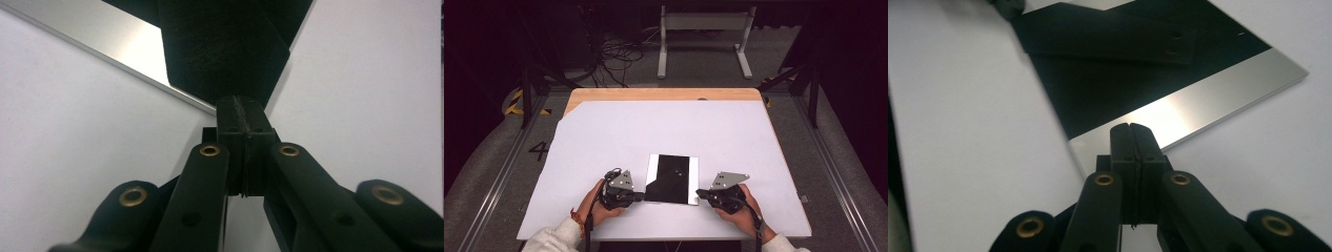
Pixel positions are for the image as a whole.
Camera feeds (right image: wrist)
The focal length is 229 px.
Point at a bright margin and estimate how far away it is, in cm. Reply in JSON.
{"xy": [1207, 94], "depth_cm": 13.6}
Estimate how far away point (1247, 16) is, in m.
0.191
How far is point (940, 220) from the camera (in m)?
0.112
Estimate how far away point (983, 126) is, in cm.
14.1
